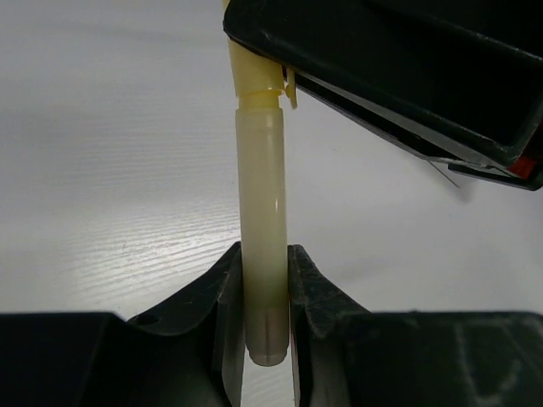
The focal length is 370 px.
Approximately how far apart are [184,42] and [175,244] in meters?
0.222

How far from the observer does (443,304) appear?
38.0 centimetres

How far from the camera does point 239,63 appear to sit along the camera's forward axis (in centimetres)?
10.5

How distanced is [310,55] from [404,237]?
34.4 cm

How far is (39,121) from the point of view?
280 millimetres

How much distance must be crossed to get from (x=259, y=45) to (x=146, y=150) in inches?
9.29

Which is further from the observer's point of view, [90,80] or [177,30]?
[177,30]

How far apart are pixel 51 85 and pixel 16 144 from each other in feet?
0.201

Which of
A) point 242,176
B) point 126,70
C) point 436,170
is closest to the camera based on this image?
point 242,176

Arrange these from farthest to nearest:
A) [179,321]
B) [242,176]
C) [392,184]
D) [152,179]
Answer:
[392,184]
[152,179]
[242,176]
[179,321]

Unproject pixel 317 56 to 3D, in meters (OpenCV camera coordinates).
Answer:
(0.011, -0.036, 0.092)

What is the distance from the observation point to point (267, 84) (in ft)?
0.343

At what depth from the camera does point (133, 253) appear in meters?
0.266

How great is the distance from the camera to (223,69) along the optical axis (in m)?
0.393

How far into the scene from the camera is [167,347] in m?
0.045

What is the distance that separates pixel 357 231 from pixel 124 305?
22.6 cm

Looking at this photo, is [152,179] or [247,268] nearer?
[247,268]

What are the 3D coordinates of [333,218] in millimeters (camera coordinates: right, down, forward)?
(61, 15, 367)

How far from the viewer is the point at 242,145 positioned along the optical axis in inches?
4.31

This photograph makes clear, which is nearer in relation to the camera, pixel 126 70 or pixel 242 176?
pixel 242 176

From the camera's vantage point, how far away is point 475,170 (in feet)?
0.407

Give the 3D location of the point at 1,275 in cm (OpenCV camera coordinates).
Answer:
(-16.2, 4.3, 22.5)

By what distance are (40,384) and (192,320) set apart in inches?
1.69
